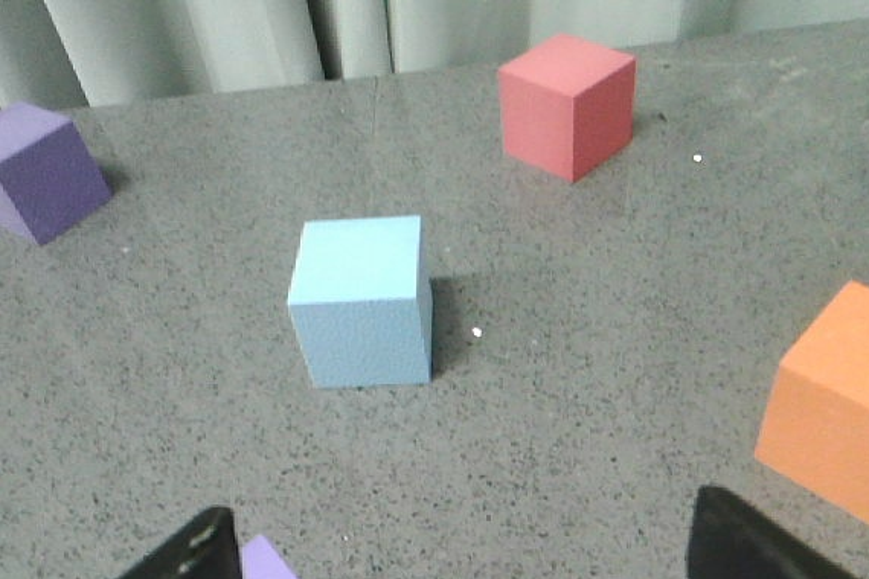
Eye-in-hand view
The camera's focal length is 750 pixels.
1. By the rule that equal-sized things look smaller with distance, which of two equal-sized objects at these positions would seem smallest, the orange cube at (x=856, y=419) or the textured red cube at (x=569, y=90)?
The textured red cube.
2. Would a leftward swipe starting at the blue block at (x=362, y=288), as seen by the camera, head toward the orange cube at (x=856, y=419)?
No.
3. Where, right or left, would the orange cube at (x=856, y=419) be in a top-bottom flipped copy of the picture?
Right.
4. Placing cropped thumbnails of the textured red cube at (x=569, y=90) and the blue block at (x=362, y=288) side by side in their original left-to-right order, which would be at the left end, the textured red cube at (x=569, y=90) or the blue block at (x=362, y=288)?
The blue block.
5. If a grayscale depth render shows close things white and distant things black, which would be blacker, the textured red cube at (x=569, y=90) or the orange cube at (x=856, y=419)?
The textured red cube.
